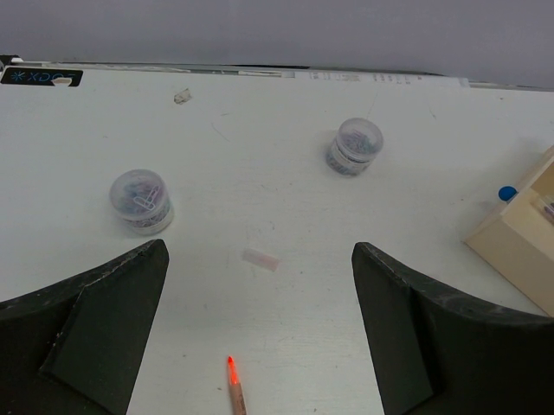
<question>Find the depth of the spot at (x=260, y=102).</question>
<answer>Around 50.5 cm.</answer>
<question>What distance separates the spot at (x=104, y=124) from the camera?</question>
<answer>Roughly 46.5 cm.</answer>
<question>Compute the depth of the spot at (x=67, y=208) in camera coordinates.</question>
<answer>Its depth is about 40.4 cm.</answer>
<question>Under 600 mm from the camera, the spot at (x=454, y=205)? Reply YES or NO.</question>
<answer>YES</answer>
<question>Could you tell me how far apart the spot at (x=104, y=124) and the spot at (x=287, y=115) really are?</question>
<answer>About 25.7 cm, straight-line.</answer>
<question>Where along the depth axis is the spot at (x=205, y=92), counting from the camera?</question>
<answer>Depth: 50.7 cm.</answer>
